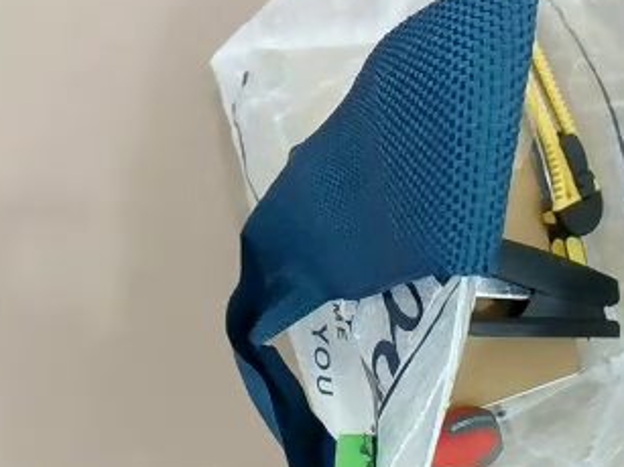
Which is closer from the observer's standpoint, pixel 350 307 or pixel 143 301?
pixel 350 307

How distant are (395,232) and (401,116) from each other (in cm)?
1.8

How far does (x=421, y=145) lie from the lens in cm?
10.2

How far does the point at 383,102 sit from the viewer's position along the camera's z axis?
0.108m

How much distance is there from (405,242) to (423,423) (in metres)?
0.030

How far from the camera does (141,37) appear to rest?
14.09 inches

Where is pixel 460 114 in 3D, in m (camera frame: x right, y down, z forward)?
(0.019, -0.016, 0.095)

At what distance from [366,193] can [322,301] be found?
0.033 m

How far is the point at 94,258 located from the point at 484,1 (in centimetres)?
29.6

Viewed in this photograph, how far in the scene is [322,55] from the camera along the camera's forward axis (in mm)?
354

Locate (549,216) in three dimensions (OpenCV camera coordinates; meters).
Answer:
(0.134, -0.011, 0.402)

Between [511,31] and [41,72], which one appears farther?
[41,72]

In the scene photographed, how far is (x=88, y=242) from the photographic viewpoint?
354 millimetres

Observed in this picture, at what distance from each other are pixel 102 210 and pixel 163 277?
4.5 cm

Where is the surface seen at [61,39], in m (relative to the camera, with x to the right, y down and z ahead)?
(-0.127, -0.099, 0.350)

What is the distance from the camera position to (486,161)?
0.311 ft

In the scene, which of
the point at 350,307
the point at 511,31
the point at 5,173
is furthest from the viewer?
the point at 5,173

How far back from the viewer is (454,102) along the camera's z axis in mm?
96

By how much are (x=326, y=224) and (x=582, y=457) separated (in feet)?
0.875

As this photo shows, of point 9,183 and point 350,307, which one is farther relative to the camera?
point 9,183

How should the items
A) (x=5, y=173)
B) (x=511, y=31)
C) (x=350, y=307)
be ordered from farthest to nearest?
(x=5, y=173) > (x=350, y=307) > (x=511, y=31)

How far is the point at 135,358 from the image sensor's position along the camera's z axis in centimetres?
35.9

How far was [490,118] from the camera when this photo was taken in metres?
0.093
